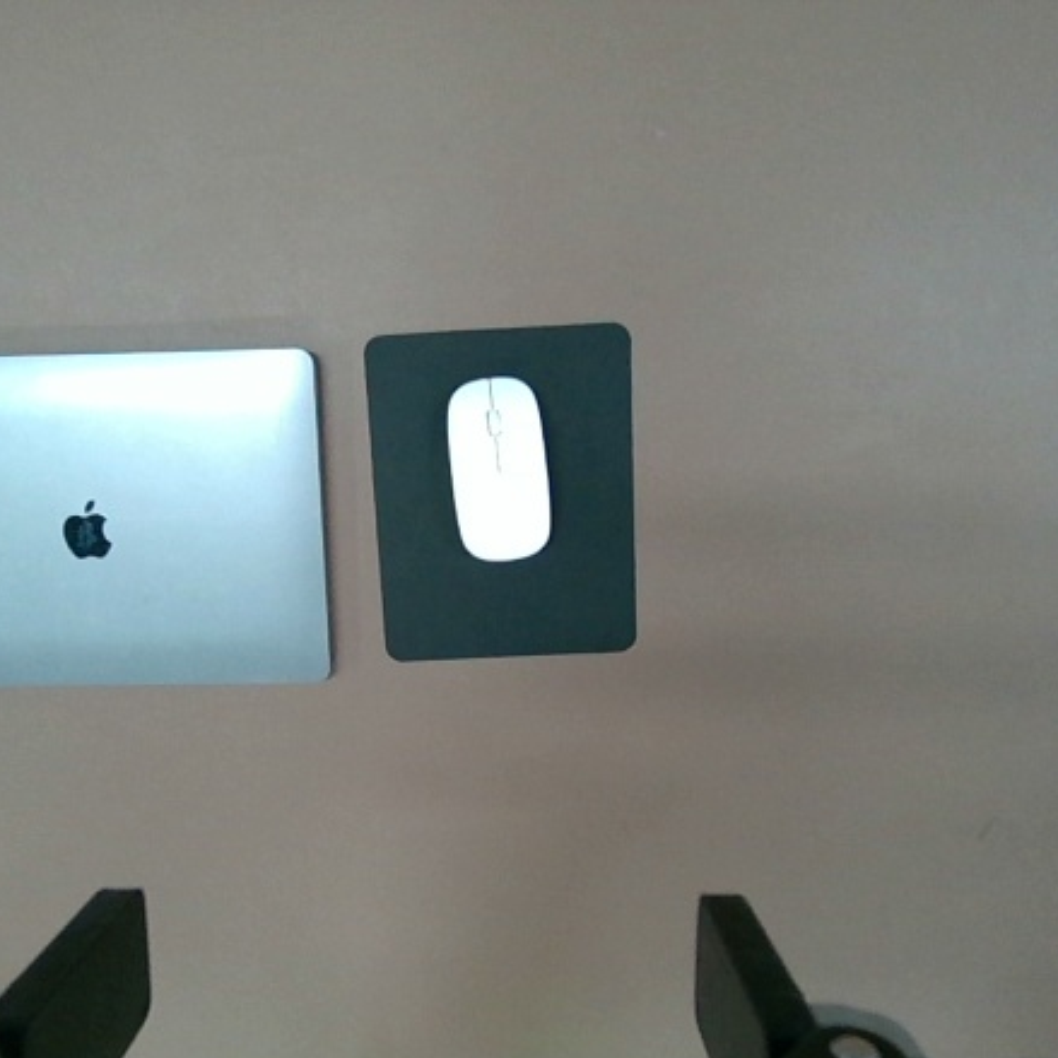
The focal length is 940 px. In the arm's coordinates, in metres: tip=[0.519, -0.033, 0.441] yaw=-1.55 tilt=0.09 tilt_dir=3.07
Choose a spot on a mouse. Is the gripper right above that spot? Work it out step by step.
Mouse: at (500, 471)
Where the gripper would land: (469, 566)
Gap right in the picture ≈ 0.020 m
Gap up in the picture ≈ 0.062 m
Picture right, in the arm's axes = (cos(yaw), sin(yaw)) = (cos(-1.55), sin(-1.55)) = (0.021, -1.000)
Picture up, in the arm's axes = (-sin(yaw), cos(yaw)) = (1.000, 0.021)
Move = gap right · picture right + gap up · picture up = 0.020 · (0.021, -1.000) + 0.062 · (1.000, 0.021) = (0.062, -0.019) m
Target = tip + move = (0.519, -0.033) + (0.062, -0.019) = (0.581, -0.052) m
Distance to move = √(0.062² + (-0.019)²) = 0.065 m
Lined up (within 0.02 m)? 0.065 ≥ 0.02, so no
